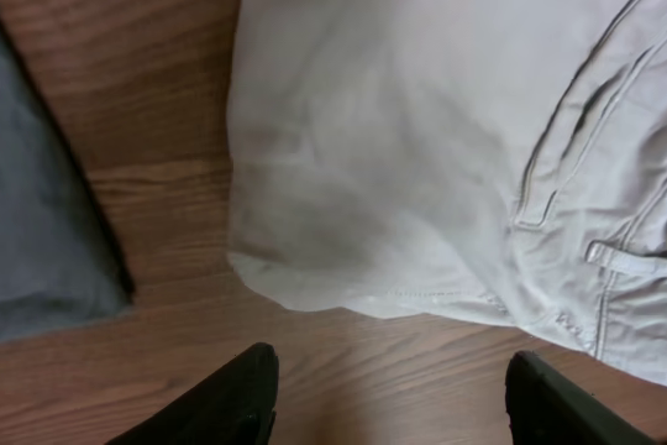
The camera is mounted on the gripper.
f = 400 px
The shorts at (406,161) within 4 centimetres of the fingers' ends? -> Nope
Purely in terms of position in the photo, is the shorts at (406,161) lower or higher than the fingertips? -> Higher
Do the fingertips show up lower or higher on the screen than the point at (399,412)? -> Higher
